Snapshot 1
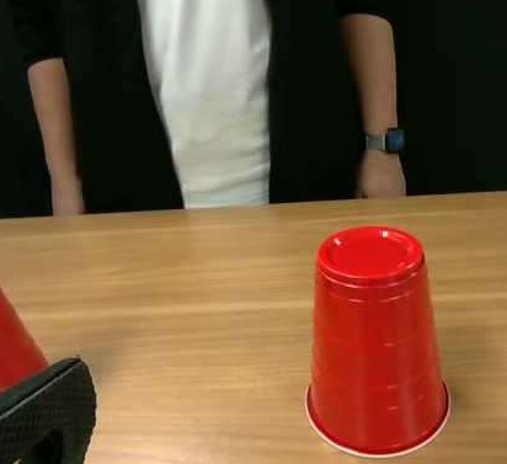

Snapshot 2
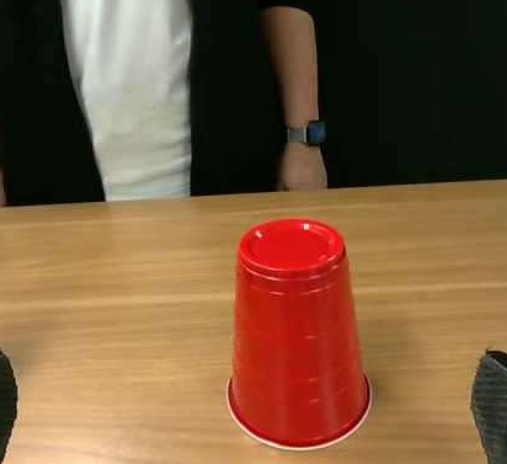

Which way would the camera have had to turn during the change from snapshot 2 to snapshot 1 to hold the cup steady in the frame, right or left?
right
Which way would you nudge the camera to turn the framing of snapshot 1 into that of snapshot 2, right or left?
right
